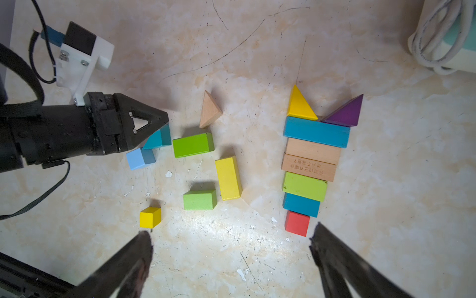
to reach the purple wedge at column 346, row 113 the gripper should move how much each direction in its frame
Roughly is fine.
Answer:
right by 157 mm, up by 20 mm and forward by 164 mm
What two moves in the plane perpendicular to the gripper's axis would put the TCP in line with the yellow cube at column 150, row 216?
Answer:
left by 144 mm and down by 146 mm
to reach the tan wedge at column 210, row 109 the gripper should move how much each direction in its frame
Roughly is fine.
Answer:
left by 38 mm, up by 14 mm and forward by 198 mm
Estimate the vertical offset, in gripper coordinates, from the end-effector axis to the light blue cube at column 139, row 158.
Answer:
down by 61 mm
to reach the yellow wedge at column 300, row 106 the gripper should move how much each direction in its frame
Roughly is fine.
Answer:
right by 97 mm, up by 26 mm and forward by 177 mm
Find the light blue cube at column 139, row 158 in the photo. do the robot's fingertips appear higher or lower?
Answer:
lower
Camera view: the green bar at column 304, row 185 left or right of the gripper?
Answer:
right
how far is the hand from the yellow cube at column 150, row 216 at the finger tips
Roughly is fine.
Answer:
~250 mm
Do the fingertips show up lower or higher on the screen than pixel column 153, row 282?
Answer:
higher
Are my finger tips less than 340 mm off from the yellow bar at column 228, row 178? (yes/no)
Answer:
yes
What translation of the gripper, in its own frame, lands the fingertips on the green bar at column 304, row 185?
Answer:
right by 108 mm, down by 78 mm and forward by 139 mm
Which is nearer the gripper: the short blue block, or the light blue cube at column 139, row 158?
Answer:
the short blue block
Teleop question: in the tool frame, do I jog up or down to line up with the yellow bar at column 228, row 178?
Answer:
down
